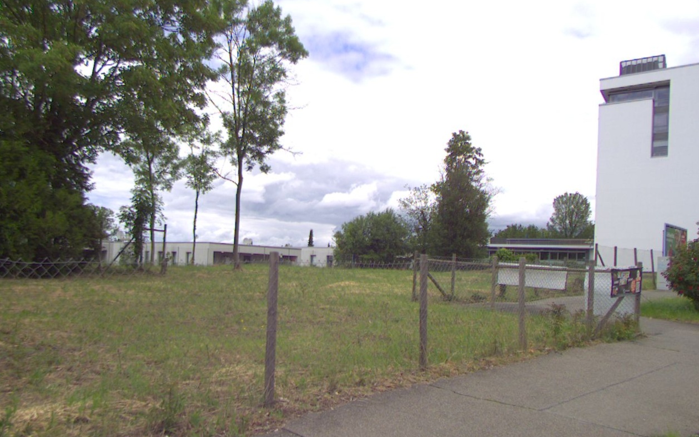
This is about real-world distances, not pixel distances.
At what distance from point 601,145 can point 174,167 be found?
59145mm

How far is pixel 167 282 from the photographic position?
17.1 m

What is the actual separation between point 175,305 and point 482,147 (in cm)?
5463

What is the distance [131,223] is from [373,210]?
32.2 meters

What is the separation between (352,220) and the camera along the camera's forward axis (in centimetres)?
5276

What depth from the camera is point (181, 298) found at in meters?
12.7

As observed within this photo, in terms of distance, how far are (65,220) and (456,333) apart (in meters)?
14.7

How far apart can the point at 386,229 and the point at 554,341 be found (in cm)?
4672

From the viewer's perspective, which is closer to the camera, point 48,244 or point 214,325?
point 214,325

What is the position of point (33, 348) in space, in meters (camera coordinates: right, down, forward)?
(-3.80, 1.50, 6.22)

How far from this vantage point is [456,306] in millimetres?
13211

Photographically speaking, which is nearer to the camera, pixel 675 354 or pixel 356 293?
pixel 675 354

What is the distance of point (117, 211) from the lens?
2171 cm

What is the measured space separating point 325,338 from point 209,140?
30.2 meters

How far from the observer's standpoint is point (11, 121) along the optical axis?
58.7ft

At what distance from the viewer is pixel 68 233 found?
18076 millimetres

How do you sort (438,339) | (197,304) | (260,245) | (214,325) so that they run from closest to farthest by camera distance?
(438,339) < (214,325) < (197,304) < (260,245)

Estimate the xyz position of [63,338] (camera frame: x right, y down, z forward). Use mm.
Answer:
(-3746, 1503, 6823)

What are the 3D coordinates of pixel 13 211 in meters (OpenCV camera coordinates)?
(-10.63, -0.22, 16.54)

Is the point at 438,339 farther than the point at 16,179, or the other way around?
the point at 16,179

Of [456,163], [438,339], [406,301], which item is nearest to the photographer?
[438,339]

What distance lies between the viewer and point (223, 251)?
57403 millimetres

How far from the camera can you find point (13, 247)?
16091 mm
